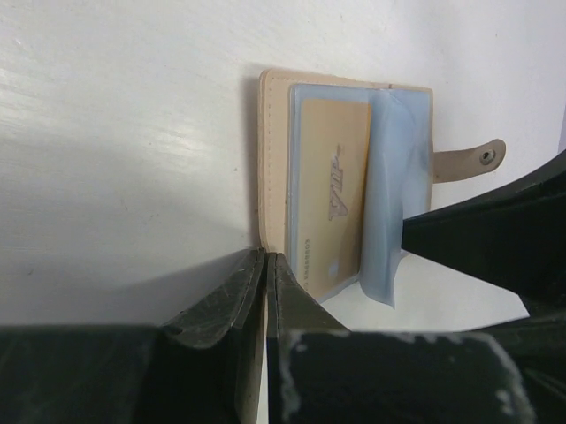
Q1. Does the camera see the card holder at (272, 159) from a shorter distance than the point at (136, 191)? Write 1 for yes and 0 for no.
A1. 0

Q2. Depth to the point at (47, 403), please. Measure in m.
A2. 0.030 m

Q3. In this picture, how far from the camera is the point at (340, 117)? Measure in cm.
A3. 17.2 cm

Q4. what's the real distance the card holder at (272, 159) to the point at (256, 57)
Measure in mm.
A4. 39 mm

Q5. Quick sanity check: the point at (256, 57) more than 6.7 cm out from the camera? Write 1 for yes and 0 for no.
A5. 1

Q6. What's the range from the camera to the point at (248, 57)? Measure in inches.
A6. 5.6 in

